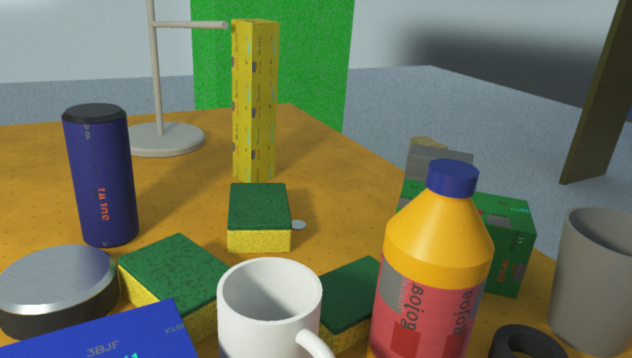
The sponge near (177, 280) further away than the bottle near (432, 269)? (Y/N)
Y
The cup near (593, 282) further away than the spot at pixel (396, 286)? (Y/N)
Y
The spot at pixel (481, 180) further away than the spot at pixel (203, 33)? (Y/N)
Y
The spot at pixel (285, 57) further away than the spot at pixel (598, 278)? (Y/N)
Y
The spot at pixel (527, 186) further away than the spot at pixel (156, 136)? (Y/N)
Y
